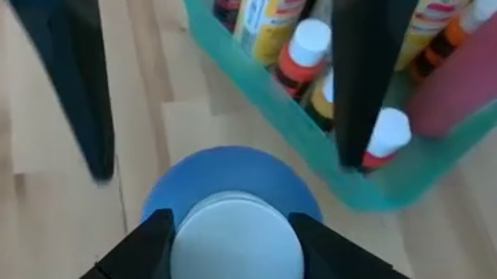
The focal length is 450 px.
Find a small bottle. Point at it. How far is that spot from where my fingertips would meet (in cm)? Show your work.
Where the fingertips would meet: pixel (229, 230), depth ≈ 11.0 cm
Small bottle: pixel (301, 55), depth ≈ 31.5 cm
Forward = object depth - fingertip depth = 31.5 - 11.0 = 20.5 cm
Right of the fingertips ≈ 7.0 cm
Down from the fingertips ≈ -8.9 cm
Straight-line distance = sqrt(forward^2 + right^2 + down^2) = sqrt(20.5^2 + 7.0^2 + (-8.9)^2) = 23.4 cm
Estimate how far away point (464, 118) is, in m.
0.35
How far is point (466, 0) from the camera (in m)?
0.32
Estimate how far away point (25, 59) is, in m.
0.41
